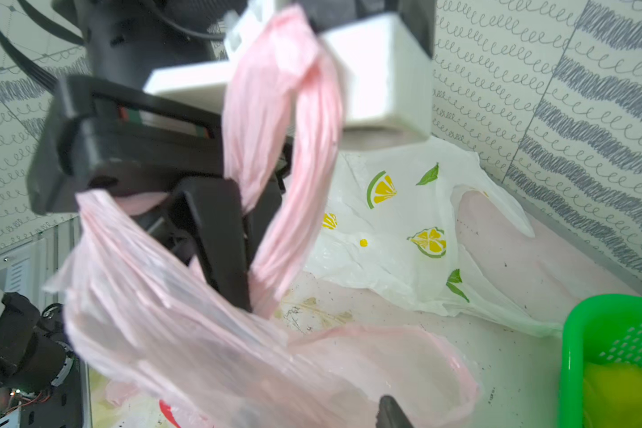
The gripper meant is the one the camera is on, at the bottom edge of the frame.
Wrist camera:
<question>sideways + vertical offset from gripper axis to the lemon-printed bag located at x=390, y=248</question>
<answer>102 mm to the right, 101 mm down</answer>
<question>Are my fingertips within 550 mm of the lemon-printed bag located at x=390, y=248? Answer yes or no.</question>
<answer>yes</answer>
